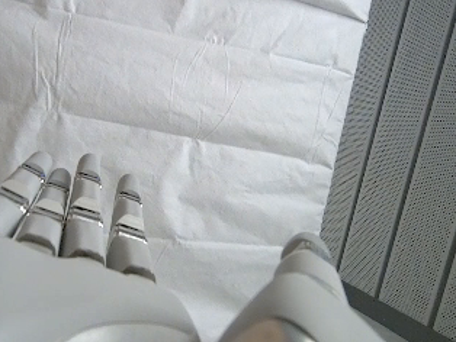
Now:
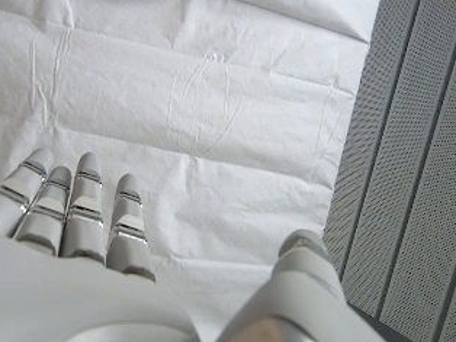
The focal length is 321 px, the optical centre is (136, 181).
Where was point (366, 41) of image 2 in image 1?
[364, 21]
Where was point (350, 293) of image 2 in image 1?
[350, 274]
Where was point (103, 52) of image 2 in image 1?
[105, 37]
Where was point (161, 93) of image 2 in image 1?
[163, 77]
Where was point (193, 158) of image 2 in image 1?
[196, 141]
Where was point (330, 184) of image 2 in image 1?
[330, 164]
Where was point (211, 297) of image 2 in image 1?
[215, 278]
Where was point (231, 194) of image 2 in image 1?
[234, 176]
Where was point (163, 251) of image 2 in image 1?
[168, 234]
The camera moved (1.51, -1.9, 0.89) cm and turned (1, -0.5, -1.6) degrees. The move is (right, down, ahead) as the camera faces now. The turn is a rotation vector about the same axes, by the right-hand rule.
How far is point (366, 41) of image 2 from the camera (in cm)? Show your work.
In image 1: (364, 21)
Lens distortion: small, but non-square pixels can throw off triangulation
Depth by eye ≈ 72.1 cm
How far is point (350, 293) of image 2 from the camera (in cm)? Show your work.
In image 1: (350, 274)
Lens distortion: small, but non-square pixels can throw off triangulation
Depth by eye ≈ 130.7 cm
